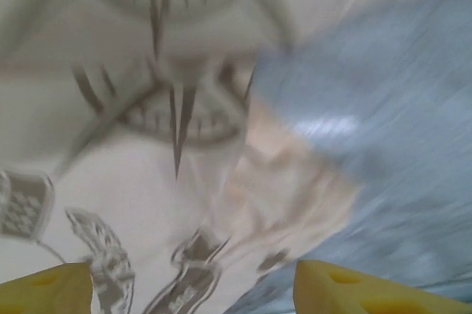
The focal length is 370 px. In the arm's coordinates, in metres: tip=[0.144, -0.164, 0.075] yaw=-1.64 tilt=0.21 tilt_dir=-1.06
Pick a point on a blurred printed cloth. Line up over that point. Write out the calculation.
Blurred printed cloth: pixel (145, 201)
Going straight down, the gripper lands at: (164, 185)
Gap right in the image ≈ -0.009 m
Gap up in the image ≈ -0.007 m
Image right, in the arm's axes = (cos(yaw), sin(yaw)) = (cos(-1.64), sin(-1.64)) = (-0.069, -0.998)
Image up, in the arm's axes = (-sin(yaw), cos(yaw)) = (0.998, -0.069)
Move = gap right * image right + gap up * image up = -0.009 * (-0.069, -0.998) + (-0.007) * (0.998, -0.069) = (-0.006, 0.009) m
New position = tip + move = (0.144, -0.164) + (-0.006, 0.009) = (0.138, -0.155) m
Distance to move = sqrt((-0.006)^2 + 0.009^2) = 0.011 m
Already lined up (within 0.02 m)? 0.011 < 0.02, so yes
